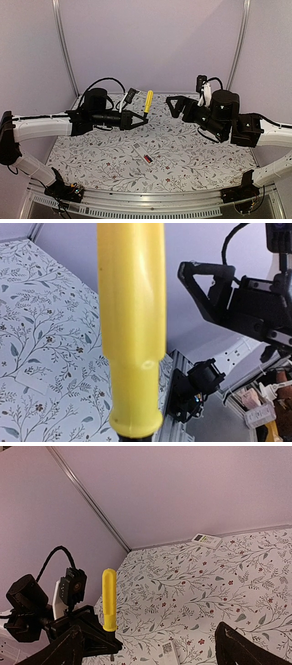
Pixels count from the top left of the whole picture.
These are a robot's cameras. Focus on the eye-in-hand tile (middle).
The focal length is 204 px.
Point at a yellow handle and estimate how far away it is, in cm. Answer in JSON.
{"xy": [130, 315], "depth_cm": 4.9}
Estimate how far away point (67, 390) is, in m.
0.37
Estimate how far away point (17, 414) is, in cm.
28.0
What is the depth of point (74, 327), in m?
0.49
